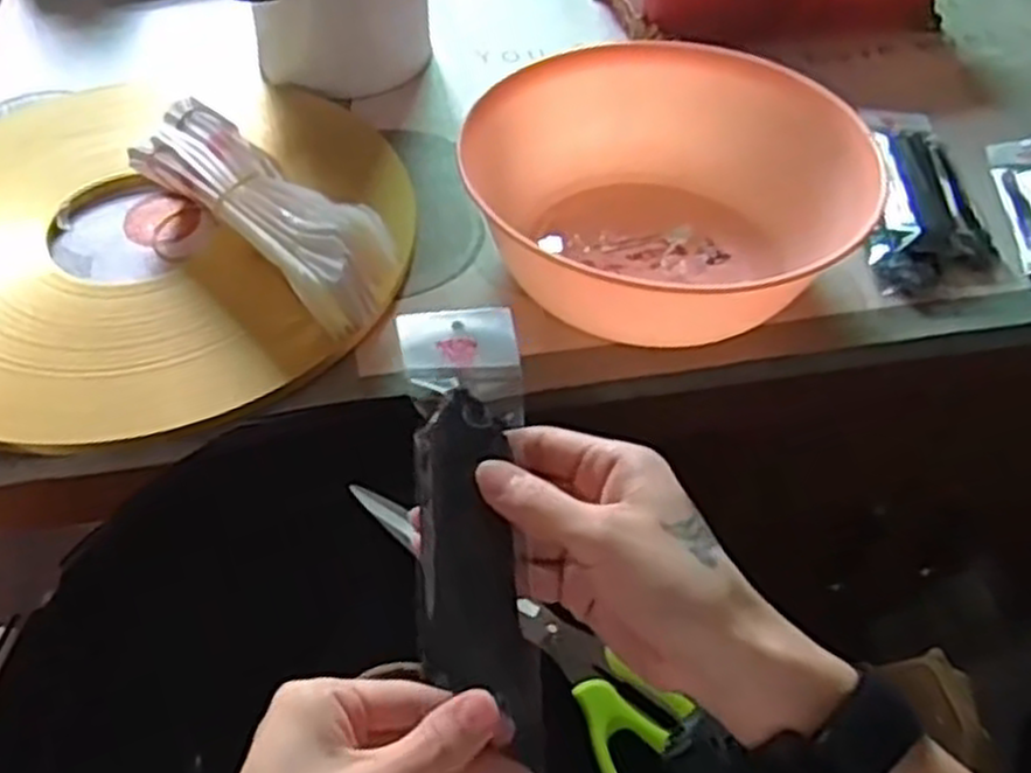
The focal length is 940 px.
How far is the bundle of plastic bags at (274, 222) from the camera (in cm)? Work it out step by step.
Endpoints: (162, 114), (390, 302)
Physical span: about 19.1 cm
Span in the image = sqrt((390 - 162)^2 + (302 - 114)^2) = 296 px
Depth = focal length * physical span / span in the image = 940 * 19.1 / 296 = 60.7 cm
